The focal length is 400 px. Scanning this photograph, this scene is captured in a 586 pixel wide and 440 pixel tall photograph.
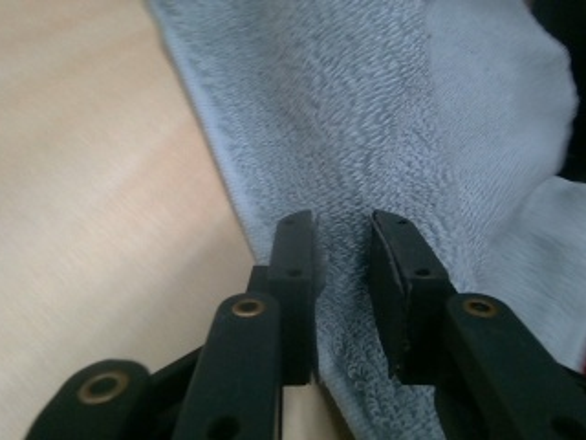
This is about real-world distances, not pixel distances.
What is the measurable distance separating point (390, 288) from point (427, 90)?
0.222 ft

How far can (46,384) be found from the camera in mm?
87

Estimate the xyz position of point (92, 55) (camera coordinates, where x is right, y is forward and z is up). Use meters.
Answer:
(-0.065, 0.130, 0.054)

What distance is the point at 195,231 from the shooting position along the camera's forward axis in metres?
0.12

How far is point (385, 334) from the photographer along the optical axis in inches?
3.37

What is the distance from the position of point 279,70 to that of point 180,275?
0.07 meters

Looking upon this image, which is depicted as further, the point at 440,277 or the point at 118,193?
the point at 118,193

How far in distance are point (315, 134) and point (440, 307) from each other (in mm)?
67

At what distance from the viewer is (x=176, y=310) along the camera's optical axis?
10.5 centimetres

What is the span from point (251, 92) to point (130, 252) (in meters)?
0.06

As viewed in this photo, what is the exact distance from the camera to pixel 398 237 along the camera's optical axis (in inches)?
3.49

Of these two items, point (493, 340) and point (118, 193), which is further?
point (118, 193)

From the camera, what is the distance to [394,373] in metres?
0.08

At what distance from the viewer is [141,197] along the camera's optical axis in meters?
0.12

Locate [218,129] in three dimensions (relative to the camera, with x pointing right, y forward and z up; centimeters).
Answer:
(-2.2, 11.9, 2.7)

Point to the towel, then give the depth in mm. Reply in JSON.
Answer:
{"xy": [392, 110], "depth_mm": 112}

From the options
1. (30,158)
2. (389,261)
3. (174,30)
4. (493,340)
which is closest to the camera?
(493,340)

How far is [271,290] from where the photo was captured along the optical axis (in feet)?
0.25
